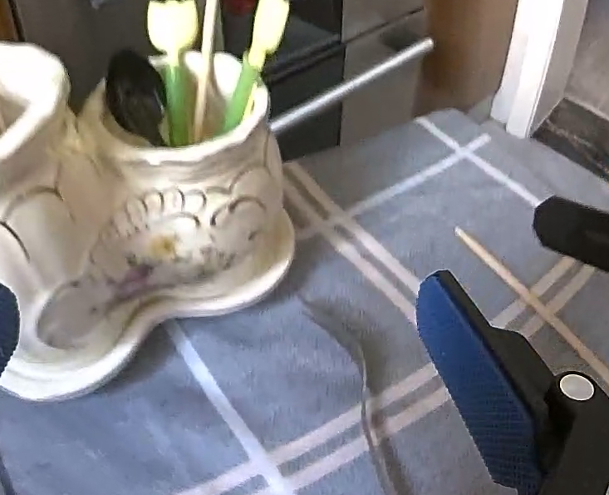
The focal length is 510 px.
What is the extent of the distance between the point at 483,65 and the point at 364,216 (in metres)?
0.880

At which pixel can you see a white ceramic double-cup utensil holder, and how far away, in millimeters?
(87, 225), 173 millimeters

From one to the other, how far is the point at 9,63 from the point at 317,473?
0.223 meters

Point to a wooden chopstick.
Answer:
(528,299)

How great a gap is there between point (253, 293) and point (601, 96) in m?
1.558

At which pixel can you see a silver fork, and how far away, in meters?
(377, 457), 0.230 meters

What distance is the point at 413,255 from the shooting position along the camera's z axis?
0.311 metres

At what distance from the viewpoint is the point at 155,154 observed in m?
0.184

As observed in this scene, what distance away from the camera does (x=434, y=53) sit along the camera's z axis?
84.8 centimetres

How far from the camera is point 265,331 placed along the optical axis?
27.3 cm

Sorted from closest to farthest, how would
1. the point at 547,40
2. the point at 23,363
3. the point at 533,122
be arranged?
the point at 23,363 → the point at 547,40 → the point at 533,122

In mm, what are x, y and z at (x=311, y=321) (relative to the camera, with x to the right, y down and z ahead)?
(4, 41, 279)

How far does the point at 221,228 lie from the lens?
21.2 cm

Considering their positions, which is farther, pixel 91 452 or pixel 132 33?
pixel 132 33

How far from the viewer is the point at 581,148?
47.48 inches

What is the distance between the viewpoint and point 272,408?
246 millimetres

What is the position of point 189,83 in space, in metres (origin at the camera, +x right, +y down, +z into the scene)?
(-0.054, -0.078, 0.232)

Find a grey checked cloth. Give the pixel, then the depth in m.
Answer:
[203,475], 0.220 m

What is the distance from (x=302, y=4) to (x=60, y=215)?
0.481 meters

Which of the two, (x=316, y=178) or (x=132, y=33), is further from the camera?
(x=132, y=33)

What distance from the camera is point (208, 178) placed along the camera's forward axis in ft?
0.648
